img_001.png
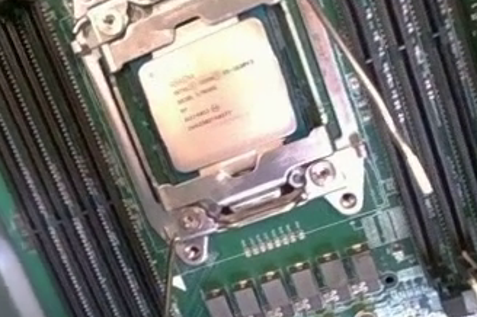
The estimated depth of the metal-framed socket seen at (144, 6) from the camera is 7.1 inches.
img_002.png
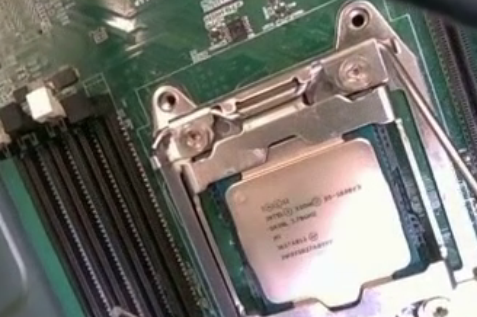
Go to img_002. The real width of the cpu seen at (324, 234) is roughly 1.7 inches.
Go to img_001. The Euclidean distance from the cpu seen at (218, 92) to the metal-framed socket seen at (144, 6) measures 1.4 inches.
